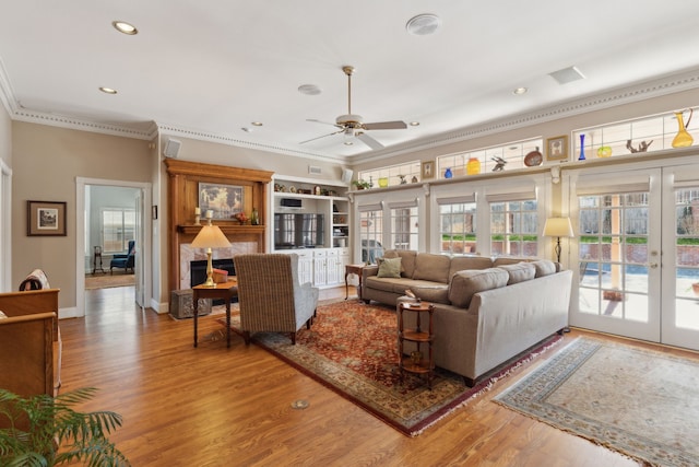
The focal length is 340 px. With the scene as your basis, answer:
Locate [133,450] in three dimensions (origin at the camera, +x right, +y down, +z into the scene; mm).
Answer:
(-1273, 1276, 2008)

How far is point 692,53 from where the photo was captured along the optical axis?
3.13m

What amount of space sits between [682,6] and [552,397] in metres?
3.03

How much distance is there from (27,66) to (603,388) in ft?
19.8

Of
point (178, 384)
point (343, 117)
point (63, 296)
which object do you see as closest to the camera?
point (178, 384)

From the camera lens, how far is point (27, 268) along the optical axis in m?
4.68

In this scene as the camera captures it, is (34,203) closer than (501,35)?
No

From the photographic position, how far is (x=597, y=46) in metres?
3.02

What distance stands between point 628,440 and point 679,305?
97.4 inches

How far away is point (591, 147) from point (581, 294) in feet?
6.23

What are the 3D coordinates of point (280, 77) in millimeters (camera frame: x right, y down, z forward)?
(-745, -1677, 3652)

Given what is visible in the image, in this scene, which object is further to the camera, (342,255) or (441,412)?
(342,255)

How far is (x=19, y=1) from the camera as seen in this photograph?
7.92 ft

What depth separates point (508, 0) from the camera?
2.42 metres

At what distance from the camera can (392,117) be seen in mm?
4949

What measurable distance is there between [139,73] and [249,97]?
118 centimetres

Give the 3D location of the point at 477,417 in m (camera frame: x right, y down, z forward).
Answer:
(0.89, 1.27, 2.35)

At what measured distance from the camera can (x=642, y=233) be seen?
3.89m

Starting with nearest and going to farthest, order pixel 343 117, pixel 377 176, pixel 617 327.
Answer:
1. pixel 343 117
2. pixel 617 327
3. pixel 377 176

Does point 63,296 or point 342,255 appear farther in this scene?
point 342,255

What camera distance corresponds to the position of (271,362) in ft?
10.8

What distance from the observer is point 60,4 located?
8.05ft

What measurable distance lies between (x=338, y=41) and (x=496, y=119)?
10.2ft
